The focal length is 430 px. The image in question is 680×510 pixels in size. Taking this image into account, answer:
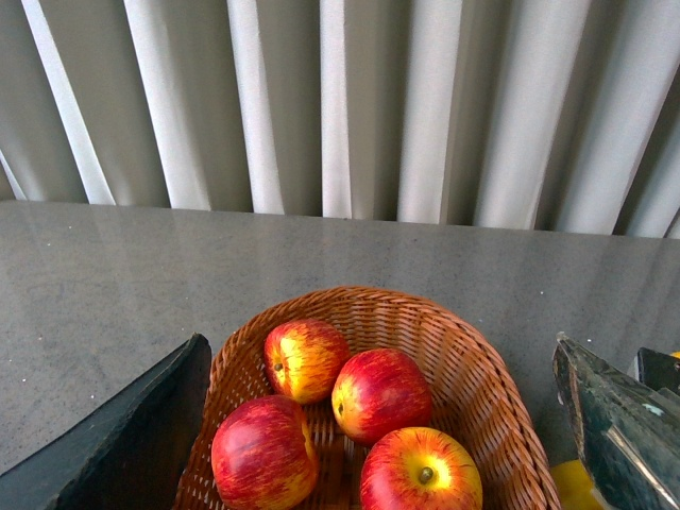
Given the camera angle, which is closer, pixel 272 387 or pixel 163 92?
pixel 272 387

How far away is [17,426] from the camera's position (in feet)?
1.216

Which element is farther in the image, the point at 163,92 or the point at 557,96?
the point at 163,92

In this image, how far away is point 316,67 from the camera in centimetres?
62.1

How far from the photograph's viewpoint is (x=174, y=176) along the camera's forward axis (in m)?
0.718

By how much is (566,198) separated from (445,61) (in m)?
0.300

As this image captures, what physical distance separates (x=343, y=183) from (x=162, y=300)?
316 millimetres

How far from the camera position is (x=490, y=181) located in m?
0.657

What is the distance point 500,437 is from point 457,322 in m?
0.105

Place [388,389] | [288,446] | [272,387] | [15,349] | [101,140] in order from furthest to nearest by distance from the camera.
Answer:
[101,140]
[15,349]
[272,387]
[388,389]
[288,446]

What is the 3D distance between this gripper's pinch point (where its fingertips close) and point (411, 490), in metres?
0.170

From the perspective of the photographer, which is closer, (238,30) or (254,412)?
(254,412)

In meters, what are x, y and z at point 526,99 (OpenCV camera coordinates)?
(0.250, -0.216, 0.561)

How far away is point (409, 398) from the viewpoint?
0.952ft

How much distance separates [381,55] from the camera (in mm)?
571

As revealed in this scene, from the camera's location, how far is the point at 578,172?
0.638m

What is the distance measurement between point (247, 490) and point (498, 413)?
0.584ft

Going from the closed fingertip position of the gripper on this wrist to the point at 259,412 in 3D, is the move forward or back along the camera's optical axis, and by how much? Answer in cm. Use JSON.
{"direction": "forward", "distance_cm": 16.4}

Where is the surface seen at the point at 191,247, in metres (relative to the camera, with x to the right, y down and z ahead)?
(-0.222, -0.022, 0.639)

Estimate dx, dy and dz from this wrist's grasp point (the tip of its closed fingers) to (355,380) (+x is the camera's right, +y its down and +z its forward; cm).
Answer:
(0.3, 6.2, 19.4)

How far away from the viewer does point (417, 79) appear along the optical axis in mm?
574

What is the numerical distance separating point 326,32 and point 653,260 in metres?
0.555

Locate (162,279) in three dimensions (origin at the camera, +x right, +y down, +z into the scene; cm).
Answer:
(-23.6, 2.5, 56.6)

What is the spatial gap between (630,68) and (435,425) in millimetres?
518

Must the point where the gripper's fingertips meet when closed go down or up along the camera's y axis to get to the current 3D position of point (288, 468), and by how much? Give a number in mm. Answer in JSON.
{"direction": "down", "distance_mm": 101}

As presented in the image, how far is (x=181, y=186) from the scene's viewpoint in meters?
0.728

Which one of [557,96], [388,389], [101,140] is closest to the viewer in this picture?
[388,389]
